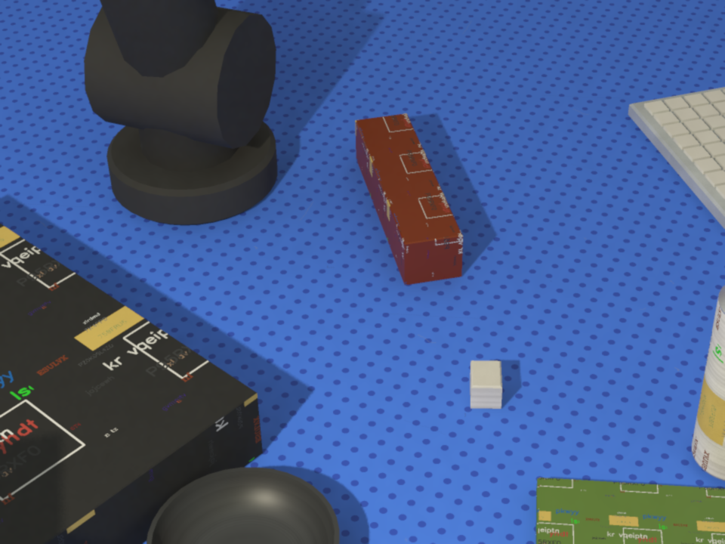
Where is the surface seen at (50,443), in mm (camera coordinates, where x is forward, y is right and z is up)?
(842, -190, -104)

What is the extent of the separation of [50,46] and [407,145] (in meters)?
0.423

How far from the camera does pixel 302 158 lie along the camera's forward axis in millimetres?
1182

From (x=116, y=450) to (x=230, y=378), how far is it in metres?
0.090

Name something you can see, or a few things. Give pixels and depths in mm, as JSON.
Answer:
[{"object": "box", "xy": [408, 200], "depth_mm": 1061}]

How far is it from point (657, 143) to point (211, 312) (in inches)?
16.44

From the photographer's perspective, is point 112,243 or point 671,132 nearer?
point 112,243

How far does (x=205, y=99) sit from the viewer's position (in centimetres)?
103.8

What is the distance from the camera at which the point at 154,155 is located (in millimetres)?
1109

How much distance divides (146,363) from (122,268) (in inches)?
7.32

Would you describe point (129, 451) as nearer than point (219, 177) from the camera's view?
Yes

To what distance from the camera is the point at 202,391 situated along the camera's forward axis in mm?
875

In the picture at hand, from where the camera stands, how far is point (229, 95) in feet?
3.455

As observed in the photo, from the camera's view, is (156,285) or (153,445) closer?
(153,445)

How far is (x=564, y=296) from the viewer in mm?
1029

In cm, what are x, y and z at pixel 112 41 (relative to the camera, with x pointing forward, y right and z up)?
(105.7, -19.1, 17.6)

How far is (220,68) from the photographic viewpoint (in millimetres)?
1028

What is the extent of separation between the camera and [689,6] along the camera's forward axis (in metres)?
1.382
